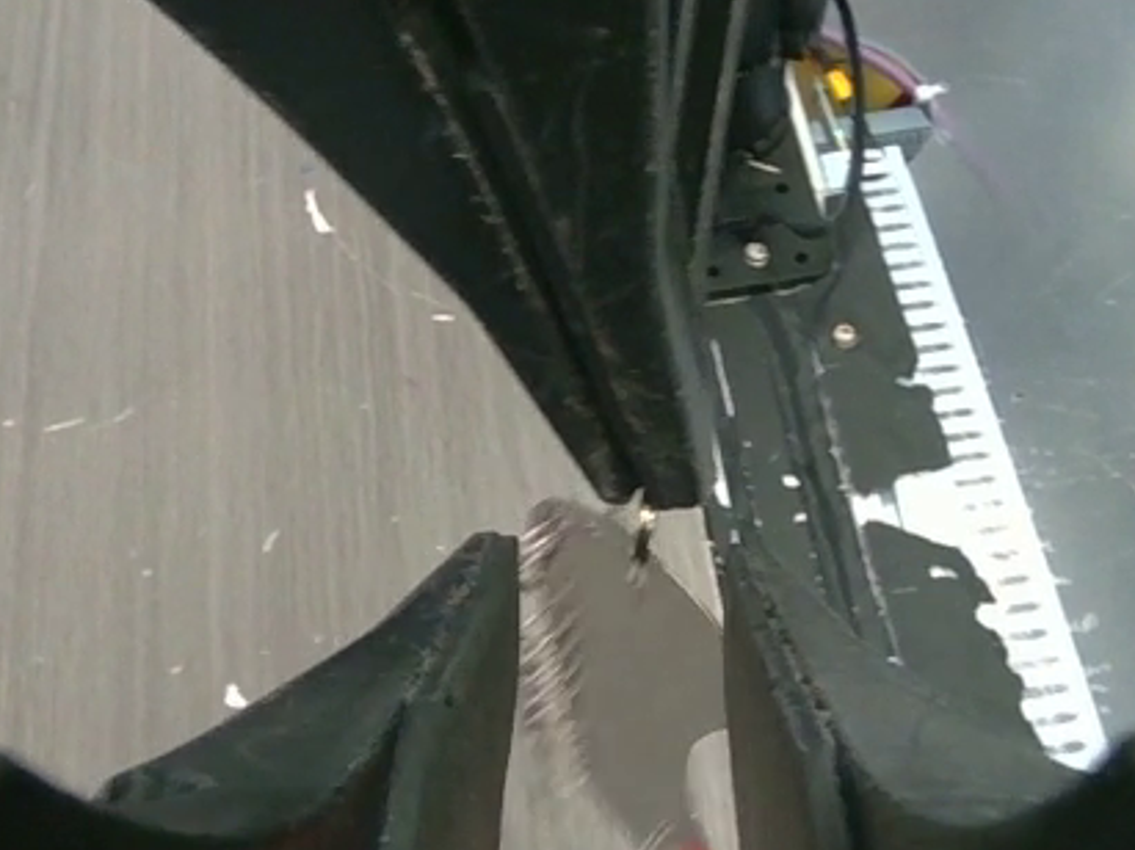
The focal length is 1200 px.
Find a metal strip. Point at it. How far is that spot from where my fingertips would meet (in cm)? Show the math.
Where the fingertips would meet: at (614, 562), depth ≈ 14.9 cm
Metal strip: at (956, 506), depth ≈ 48.0 cm
Ahead = object depth - fingertip depth = 48.0 - 14.9 = 33.1 cm
Right of the fingertips ≈ 13.2 cm
Down from the fingertips ≈ 1.7 cm
Total distance = sqrt(ahead^2 + right^2 + down^2) = sqrt(33.1^2 + 13.2^2 + 1.7^2) = 35.7 cm
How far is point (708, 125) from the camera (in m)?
0.15
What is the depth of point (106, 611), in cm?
47.5
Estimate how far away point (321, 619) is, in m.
0.47
